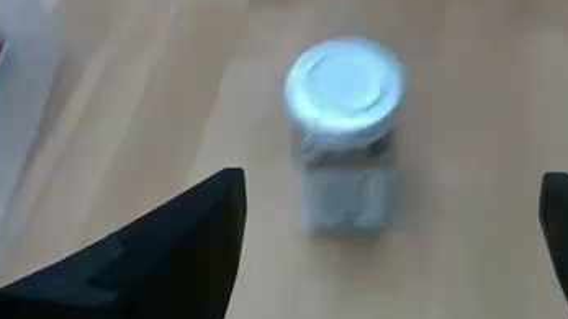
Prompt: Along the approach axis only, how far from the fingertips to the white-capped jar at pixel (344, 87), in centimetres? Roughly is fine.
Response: 10 cm

